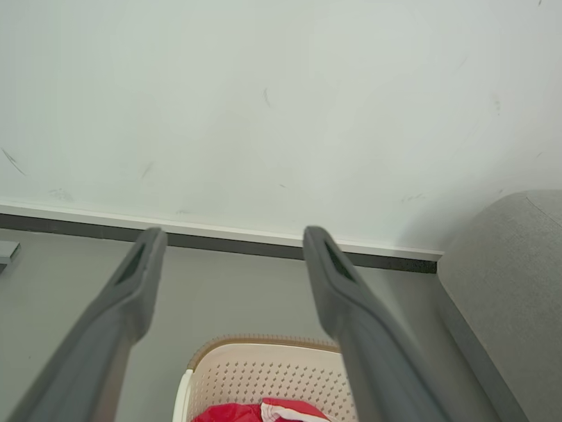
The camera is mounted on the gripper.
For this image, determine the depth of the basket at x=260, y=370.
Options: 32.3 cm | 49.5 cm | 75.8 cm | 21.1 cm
49.5 cm
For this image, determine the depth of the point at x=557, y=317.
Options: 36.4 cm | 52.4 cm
52.4 cm
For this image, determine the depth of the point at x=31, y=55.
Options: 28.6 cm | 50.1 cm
50.1 cm
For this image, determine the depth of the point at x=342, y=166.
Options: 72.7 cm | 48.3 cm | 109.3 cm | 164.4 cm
72.7 cm
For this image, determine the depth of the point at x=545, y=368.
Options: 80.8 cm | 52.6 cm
52.6 cm
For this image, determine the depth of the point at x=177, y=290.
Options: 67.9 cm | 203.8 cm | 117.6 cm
67.9 cm
